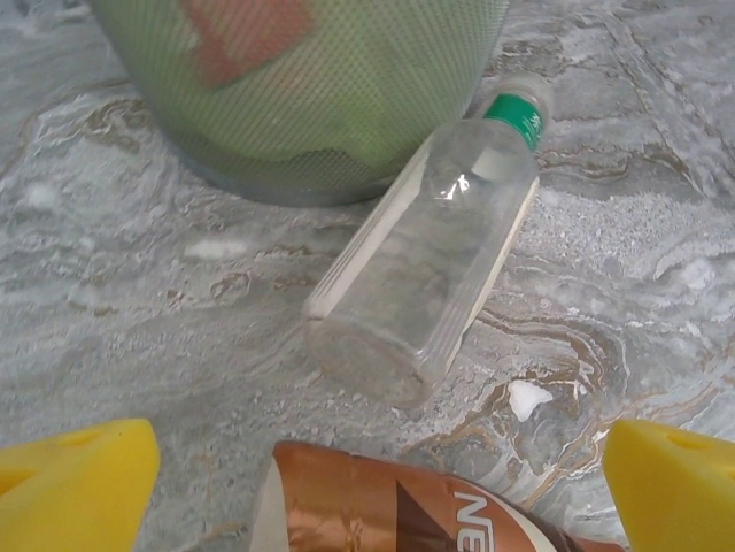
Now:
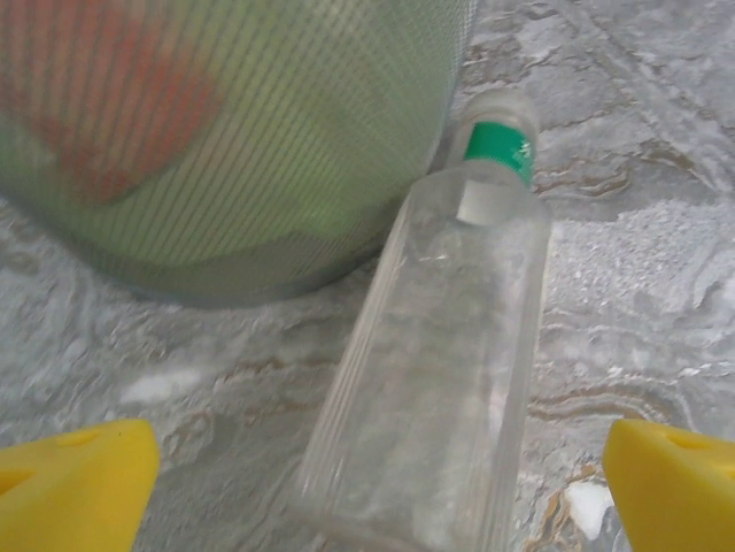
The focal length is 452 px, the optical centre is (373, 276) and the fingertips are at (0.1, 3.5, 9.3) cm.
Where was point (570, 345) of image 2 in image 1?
[541, 285]
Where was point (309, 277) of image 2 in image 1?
[343, 192]
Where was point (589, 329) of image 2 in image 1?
[560, 276]
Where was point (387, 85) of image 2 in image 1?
[428, 36]
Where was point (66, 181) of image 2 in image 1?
[194, 64]
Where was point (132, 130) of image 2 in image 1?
[251, 30]
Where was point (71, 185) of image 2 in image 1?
[196, 68]
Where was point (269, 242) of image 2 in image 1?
[319, 151]
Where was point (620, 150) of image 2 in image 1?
[626, 146]
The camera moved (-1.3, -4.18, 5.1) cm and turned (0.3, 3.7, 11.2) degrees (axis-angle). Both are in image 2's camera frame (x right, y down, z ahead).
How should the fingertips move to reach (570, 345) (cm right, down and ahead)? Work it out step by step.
Match in image 1: (541, 285)
Lens distortion: small
Without the rotation = (541, 285) rotated by (-0.3, -3.7, -11.2) degrees = (507, 258)
Shift in y = 258 - 345 = -87 px
Pixels from centre = 258 - 276 = -18 px
Depth = (focal length * move down - pixels from centre * move ahead) / shift = (452 * (-4.18) - (-18) * 5.1) / (-87) = (-1889.36 - (-91.8)) / (-87) = -1797.56 / (-87) = 20.7 cm
Right of the camera = (x - centre x) * depth / focal length = (570 - 373) * 20.7 / 452 = 9.0 cm
Down from the camera = (y - centre y) * depth / focal length = (345 - 276) * 20.7 / 452 = 3.2 cm
From the fingertips = (right, down, depth) - fingertips = (9.0, 3.2, 20.7) - (0.1, 3.5, 9.3) = (8.9, -0.3, 11.4) cm
Is that point where the fingertips would close? no
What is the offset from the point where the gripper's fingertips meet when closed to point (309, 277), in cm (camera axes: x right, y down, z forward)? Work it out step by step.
Match in image 1: (343, 192)
Lens distortion: small
Without the rotation = (343, 192) rotated by (-0.3, -3.7, -11.2) degrees = (298, 204)
Shift in y = 204 - 277 = -73 px
Pixels from centre = 204 - 276 = -72 px
Depth = (focal length * move down - pixels from centre * move ahead) / shift = (452 * (-4.18) - (-72) * 5.1) / (-73) = (-1889.36 - (-367.2)) / (-73) = -1522.16 / (-73) = 20.9 cm
Right of the camera = (x - centre x) * depth / focal length = (309 - 373) * 20.9 / 452 = -3.0 cm
Down from the camera = (y - centre y) * depth / focal length = (277 - 276) * 20.9 / 452 = 0.0 cm
From the fingertips = (right, down, depth) - fingertips = (-3.0, 0.0, 20.9) - (0.1, 3.5, 9.3) = (-3.1, -3.5, 11.6) cm
Is that point where the fingertips would close? no
